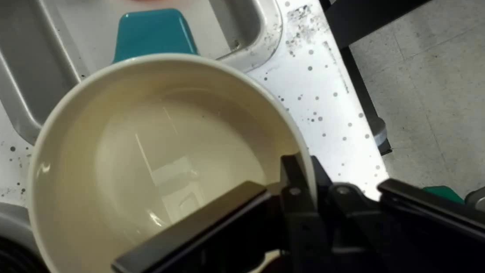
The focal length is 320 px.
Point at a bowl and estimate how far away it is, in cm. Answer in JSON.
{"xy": [167, 131], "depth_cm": 17.3}
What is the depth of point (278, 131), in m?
0.159
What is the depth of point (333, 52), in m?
0.210
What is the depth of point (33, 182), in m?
0.138
